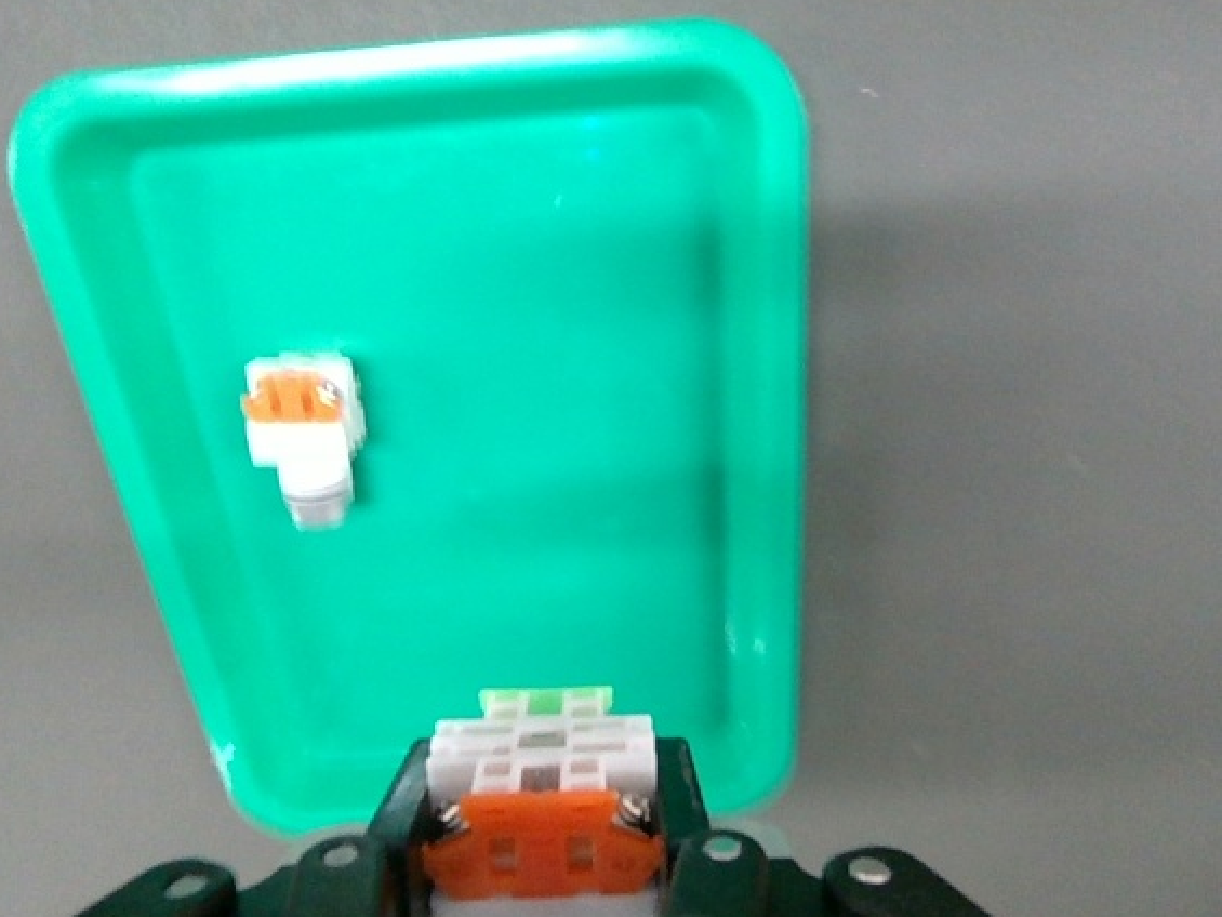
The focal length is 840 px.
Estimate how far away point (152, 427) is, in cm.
32.1
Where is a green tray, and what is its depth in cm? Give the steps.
Location: (543, 230)
Edges: (105, 445), (801, 410)
Size in pixels = sqrt((801 - 105)^2 + (445 - 410)^2) = 697 px
True size: about 26.2 cm
Depth = focal length * true size / size in pixels = 840 * 26.2 / 697 = 31.6 cm
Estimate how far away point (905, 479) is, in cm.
35.3
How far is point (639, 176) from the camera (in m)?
0.30
